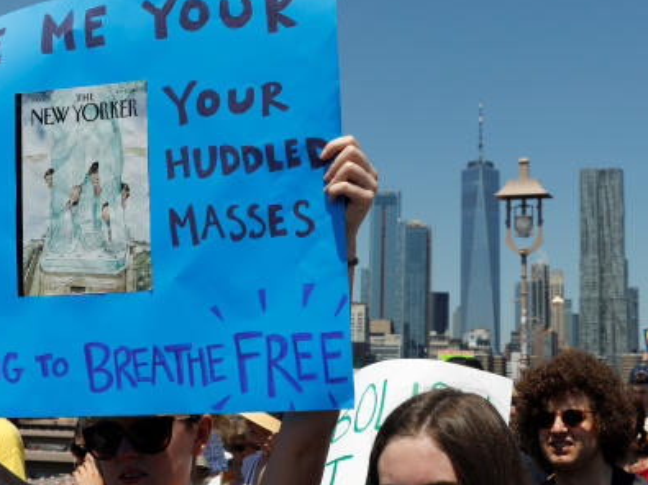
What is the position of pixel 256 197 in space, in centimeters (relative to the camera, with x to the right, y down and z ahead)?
(-15, -11, 214)

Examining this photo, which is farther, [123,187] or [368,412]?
[368,412]

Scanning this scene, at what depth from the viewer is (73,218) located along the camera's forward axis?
91.3 inches

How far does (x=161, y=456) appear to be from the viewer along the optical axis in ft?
7.62

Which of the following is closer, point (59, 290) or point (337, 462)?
point (59, 290)

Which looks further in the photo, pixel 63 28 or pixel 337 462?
pixel 337 462

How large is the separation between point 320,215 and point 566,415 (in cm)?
194

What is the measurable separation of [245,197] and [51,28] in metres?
0.72

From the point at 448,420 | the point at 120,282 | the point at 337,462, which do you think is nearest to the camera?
the point at 448,420

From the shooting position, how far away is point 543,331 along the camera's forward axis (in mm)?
19683

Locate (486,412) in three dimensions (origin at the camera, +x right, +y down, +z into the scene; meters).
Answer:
(0.34, 0.36, 1.93)

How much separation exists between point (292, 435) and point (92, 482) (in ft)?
8.43

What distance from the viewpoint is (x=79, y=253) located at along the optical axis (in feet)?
7.54

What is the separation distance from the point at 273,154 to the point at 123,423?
741 millimetres

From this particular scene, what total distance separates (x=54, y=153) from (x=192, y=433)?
79cm

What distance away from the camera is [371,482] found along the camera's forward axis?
201cm

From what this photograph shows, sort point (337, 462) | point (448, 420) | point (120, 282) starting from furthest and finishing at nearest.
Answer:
1. point (337, 462)
2. point (120, 282)
3. point (448, 420)

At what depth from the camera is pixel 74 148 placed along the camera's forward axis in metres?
2.33

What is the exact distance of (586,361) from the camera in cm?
386

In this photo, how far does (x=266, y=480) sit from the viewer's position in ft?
6.77

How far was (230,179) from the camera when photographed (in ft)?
7.09

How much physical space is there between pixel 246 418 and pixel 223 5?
3.28 metres

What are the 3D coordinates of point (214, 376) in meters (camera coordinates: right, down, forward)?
(-0.23, 0.29, 2.11)
